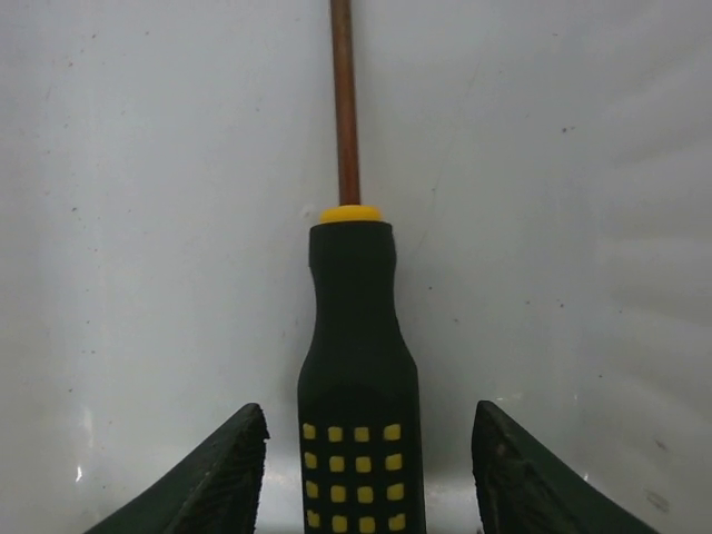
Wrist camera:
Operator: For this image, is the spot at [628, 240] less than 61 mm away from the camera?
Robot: no
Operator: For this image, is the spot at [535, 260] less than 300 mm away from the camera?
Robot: yes
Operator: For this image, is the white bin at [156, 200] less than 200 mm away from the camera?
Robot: yes
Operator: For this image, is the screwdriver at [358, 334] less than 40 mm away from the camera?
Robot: no
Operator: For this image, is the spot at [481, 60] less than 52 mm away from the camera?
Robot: no
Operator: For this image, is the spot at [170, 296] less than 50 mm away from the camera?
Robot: no
